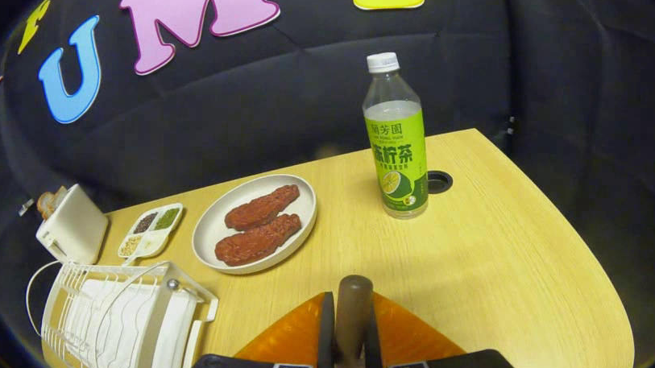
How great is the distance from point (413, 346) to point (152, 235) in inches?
19.58

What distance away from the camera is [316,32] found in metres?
0.447

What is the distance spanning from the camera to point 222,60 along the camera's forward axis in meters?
0.458

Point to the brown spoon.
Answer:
[352,316]

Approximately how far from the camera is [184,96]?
1.601ft

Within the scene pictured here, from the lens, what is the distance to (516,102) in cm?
56.1

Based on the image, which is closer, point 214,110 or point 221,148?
point 214,110

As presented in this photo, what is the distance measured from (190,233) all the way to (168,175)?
27.2 cm

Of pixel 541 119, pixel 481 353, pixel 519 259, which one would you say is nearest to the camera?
pixel 481 353

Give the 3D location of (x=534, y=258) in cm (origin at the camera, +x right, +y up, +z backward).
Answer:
(21.4, -9.0, -20.2)

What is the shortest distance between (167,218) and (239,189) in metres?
0.181

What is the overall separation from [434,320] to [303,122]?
0.490m

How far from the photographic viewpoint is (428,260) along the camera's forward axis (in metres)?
0.254

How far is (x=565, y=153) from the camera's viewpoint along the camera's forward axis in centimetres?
45.4

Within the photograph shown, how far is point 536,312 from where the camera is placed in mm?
154

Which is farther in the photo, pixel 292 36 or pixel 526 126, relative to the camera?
pixel 526 126

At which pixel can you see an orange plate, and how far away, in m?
(288, 336), 0.093 m

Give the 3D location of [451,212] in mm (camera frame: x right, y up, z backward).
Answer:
(153, -40, -299)

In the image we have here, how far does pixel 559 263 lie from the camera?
7.11 inches
